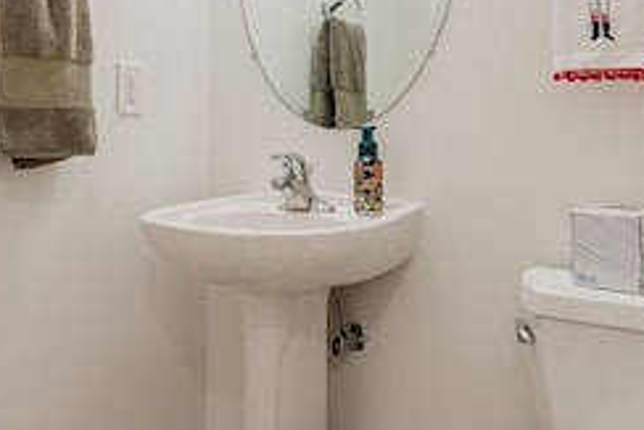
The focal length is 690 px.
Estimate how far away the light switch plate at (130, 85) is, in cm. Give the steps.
Edge pixels: (128, 61), (128, 117)
True size ≈ 13.0 cm
Apparent size = 117 − 61 = 56 px
Distance = focal length × true size / apparent size = 690 × 13.0 / 56 = 160.2 cm
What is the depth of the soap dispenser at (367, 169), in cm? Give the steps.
Edge pixels: (368, 124), (368, 214)
True size ≈ 18.8 cm
Apparent size = 214 − 124 = 90 px
Distance = focal length × true size / apparent size = 690 × 18.8 / 90 = 144.1 cm
